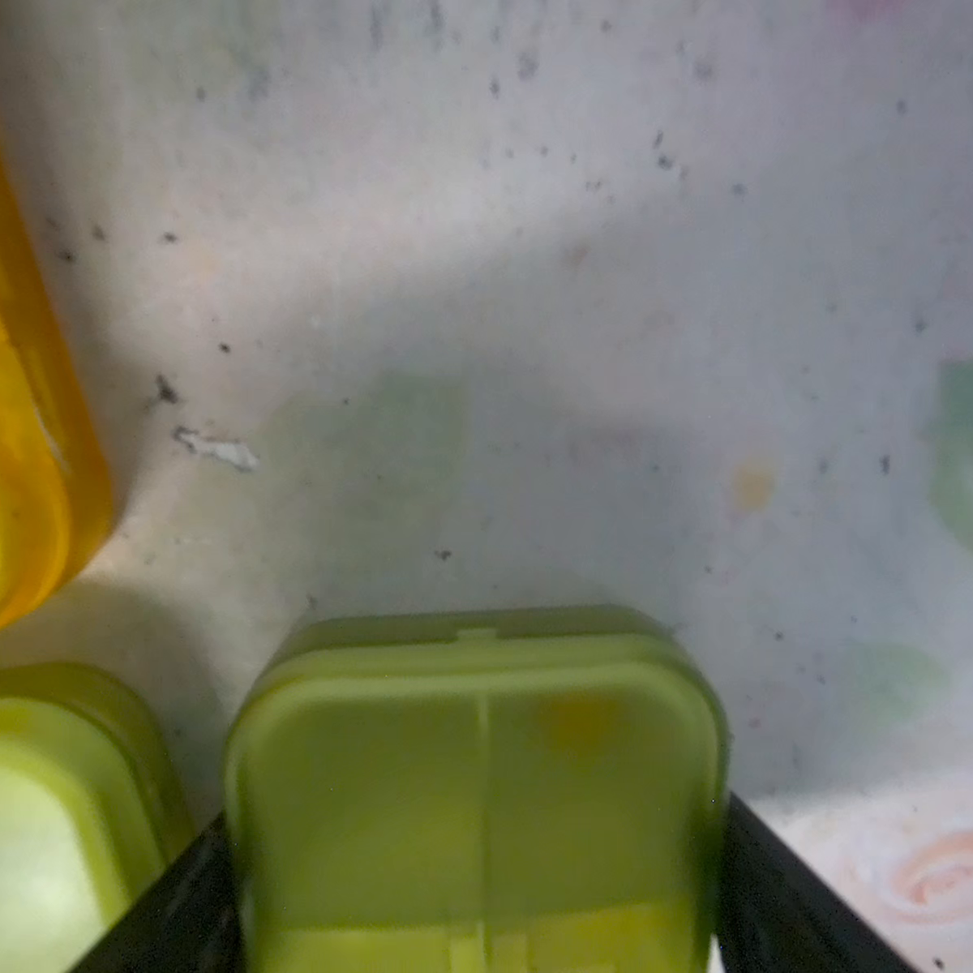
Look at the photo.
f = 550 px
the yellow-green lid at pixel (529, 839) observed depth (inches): 2.9
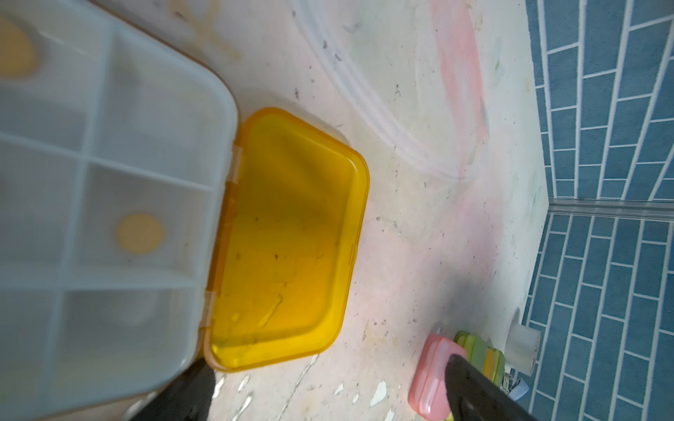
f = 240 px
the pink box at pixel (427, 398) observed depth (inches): 8.4
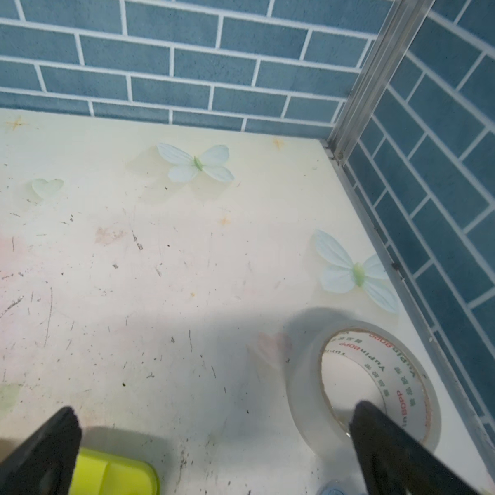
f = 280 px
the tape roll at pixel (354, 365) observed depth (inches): 10.0
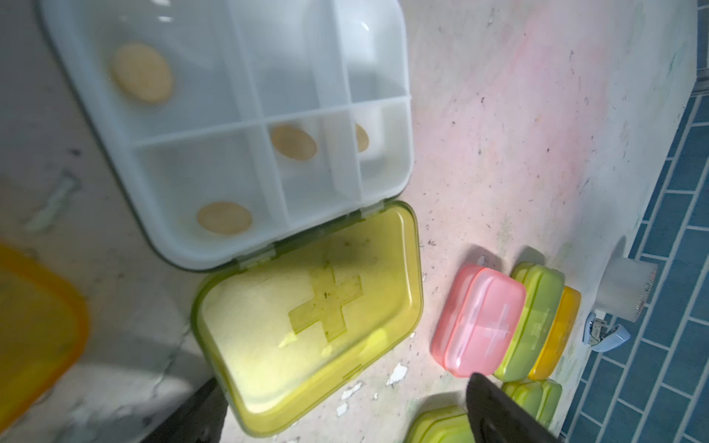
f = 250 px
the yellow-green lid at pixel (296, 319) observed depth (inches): 4.2
